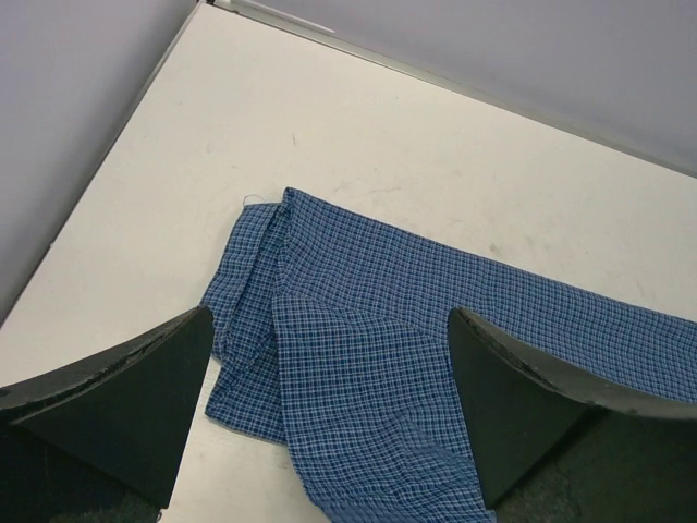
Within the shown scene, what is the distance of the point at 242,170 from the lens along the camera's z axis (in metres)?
0.51

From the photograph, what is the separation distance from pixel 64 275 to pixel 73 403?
1.376ft

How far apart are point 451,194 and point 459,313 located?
1.487ft

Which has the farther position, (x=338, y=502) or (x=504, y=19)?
(x=504, y=19)

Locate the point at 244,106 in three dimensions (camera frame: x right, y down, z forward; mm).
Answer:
(-133, -209, 557)

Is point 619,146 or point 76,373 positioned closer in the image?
point 76,373

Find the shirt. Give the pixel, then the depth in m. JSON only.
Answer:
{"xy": [359, 328], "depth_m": 0.444}

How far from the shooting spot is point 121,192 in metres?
0.47

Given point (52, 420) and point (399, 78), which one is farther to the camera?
point (399, 78)

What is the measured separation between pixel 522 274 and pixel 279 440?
343mm

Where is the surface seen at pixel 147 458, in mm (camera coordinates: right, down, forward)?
(-47, 45, 100)

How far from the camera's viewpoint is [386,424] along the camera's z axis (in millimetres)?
418

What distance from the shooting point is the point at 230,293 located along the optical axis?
1.388 feet

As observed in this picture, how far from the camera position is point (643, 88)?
631mm

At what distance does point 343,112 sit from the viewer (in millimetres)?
588

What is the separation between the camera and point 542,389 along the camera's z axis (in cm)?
7.9

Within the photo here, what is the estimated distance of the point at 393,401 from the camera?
430 mm

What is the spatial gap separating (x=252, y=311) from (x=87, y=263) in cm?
17.4
